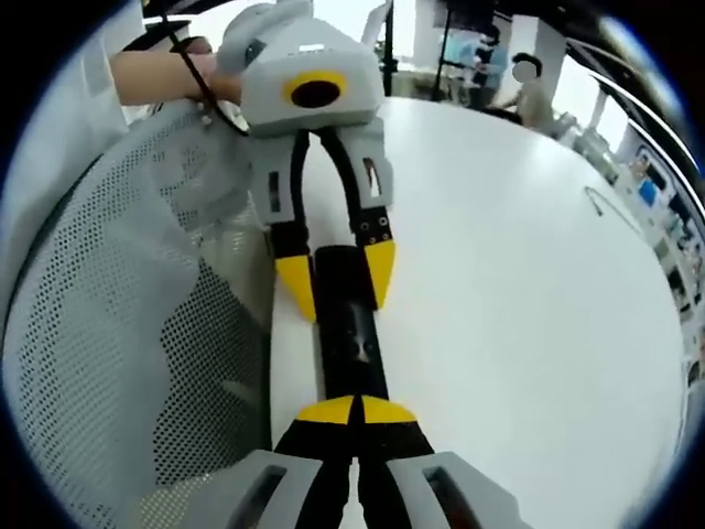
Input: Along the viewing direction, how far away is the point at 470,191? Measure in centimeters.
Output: 25.6
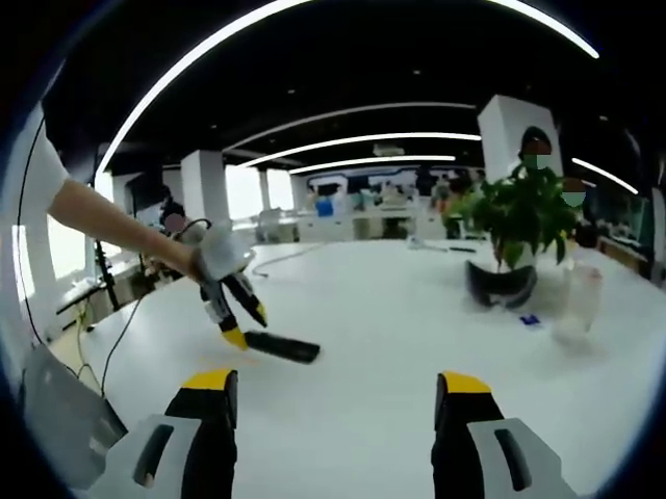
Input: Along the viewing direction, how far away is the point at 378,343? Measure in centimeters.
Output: 34.0
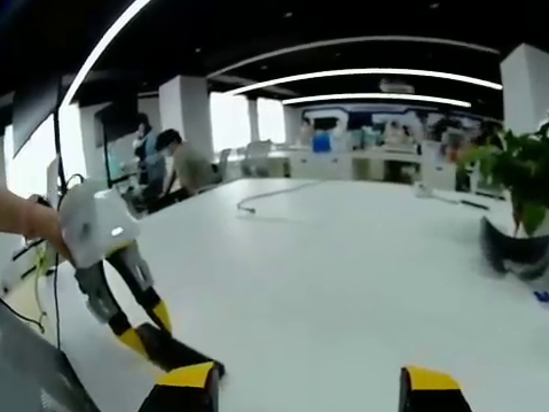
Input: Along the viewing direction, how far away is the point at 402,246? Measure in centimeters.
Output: 43.2
